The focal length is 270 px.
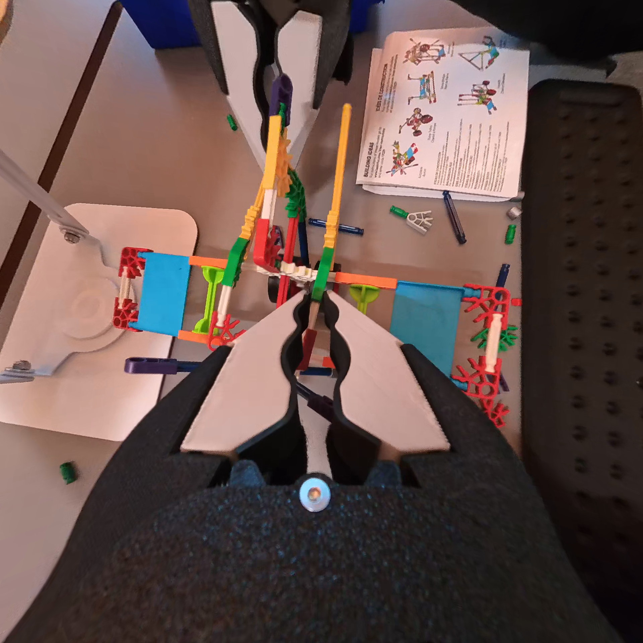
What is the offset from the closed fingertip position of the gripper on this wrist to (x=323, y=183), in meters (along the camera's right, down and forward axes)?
(0.002, -0.127, 0.127)

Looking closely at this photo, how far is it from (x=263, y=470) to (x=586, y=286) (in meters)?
0.276

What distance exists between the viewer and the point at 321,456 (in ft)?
0.730

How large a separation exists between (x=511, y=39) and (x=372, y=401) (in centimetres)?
40.8

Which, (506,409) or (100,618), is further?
(506,409)

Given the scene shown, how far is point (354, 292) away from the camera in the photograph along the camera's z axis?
0.176m

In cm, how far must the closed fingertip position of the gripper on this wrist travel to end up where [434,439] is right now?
10.1

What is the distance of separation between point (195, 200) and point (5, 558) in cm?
35.4

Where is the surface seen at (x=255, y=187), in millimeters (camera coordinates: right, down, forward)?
(-70, -141, 284)

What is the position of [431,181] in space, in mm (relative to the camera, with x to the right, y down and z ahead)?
(103, -131, 254)

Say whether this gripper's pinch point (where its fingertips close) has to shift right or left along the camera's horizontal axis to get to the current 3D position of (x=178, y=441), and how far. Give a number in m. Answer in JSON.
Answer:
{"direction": "left", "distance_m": 0.034}

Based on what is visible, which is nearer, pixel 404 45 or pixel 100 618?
pixel 100 618

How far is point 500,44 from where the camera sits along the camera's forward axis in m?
0.272

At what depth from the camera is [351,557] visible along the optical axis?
0.142 feet

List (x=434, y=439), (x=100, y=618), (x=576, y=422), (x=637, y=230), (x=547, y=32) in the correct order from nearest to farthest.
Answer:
(x=100, y=618), (x=434, y=439), (x=576, y=422), (x=637, y=230), (x=547, y=32)

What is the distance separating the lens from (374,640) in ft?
0.119

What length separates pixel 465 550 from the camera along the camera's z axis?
44 mm

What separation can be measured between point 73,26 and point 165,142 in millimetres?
250

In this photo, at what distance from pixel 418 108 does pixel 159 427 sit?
345 millimetres

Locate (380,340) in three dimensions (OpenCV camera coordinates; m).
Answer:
(0.021, 0.007, 0.097)

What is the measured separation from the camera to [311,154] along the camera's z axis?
0.941ft

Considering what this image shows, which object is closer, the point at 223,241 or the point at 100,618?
the point at 100,618

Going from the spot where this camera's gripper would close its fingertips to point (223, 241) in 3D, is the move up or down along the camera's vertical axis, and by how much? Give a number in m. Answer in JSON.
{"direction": "up", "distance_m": 0.065}

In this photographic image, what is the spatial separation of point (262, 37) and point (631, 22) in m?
0.329

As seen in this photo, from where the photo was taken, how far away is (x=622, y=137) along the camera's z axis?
0.789ft

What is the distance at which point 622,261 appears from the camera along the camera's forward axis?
0.217m

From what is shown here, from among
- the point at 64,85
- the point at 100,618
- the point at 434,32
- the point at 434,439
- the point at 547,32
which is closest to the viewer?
the point at 100,618
